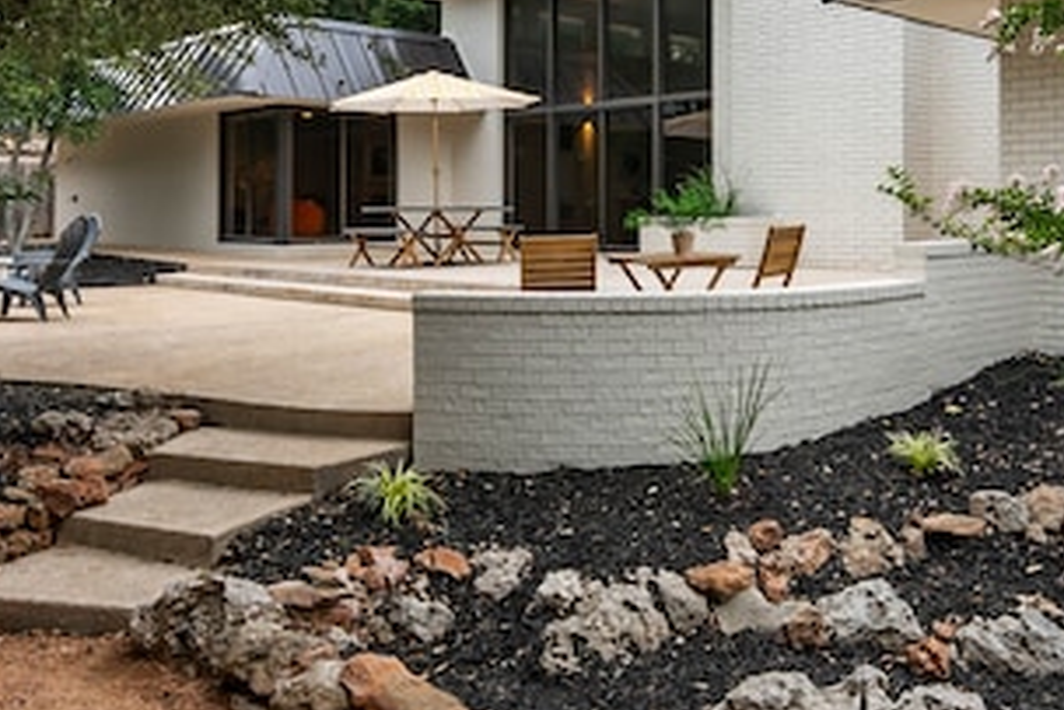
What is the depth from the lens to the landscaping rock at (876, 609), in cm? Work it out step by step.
Edge pixels: (820, 614), (917, 615)
Actual span across the view ≈ 32.8 cm
Span in the image = √((917 - 820)² + (615 - 614)²) = 97 px
Focal length ≈ 1120 px
Distance from the camera = focal length × actual span / span in the image = 1120 × 32.8 / 97 = 378.7 cm
